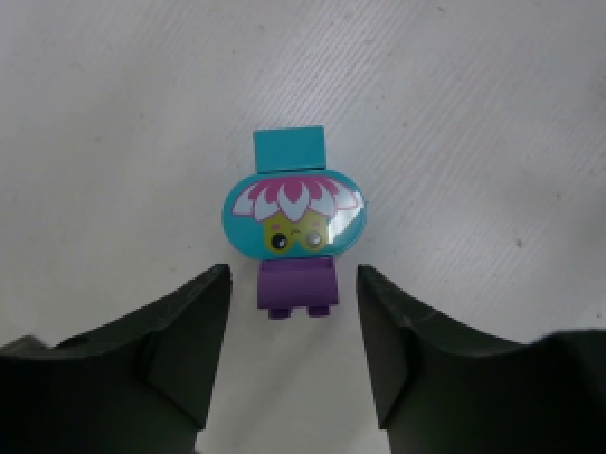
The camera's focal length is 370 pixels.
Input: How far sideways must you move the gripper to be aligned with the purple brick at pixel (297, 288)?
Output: 0.3 centimeters right.
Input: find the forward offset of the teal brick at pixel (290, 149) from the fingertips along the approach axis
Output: ~5.0 centimeters.
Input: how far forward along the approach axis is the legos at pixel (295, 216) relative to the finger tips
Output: ~2.5 centimeters.
